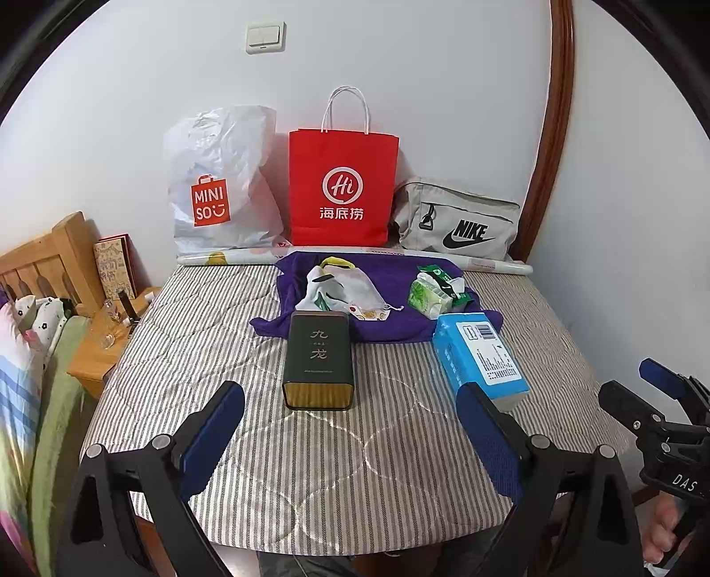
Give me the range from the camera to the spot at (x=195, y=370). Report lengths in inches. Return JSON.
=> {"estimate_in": 13.7}
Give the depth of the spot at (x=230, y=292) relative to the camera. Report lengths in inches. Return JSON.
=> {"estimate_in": 19.2}
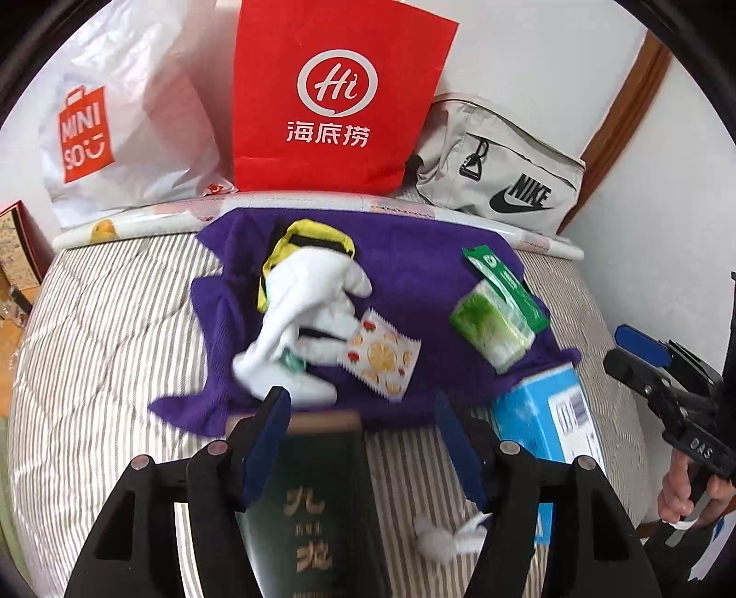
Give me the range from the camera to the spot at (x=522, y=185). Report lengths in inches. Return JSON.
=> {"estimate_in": 13.4}
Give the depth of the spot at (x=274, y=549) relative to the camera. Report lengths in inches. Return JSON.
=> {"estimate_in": 4.0}
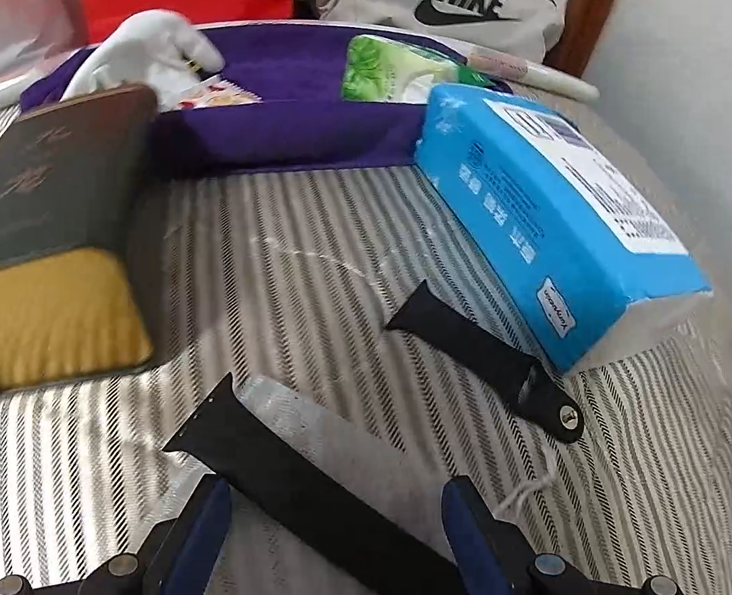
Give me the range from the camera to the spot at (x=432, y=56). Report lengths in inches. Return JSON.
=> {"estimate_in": 9.4}
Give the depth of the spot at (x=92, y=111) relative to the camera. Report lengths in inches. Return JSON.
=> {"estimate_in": 5.2}
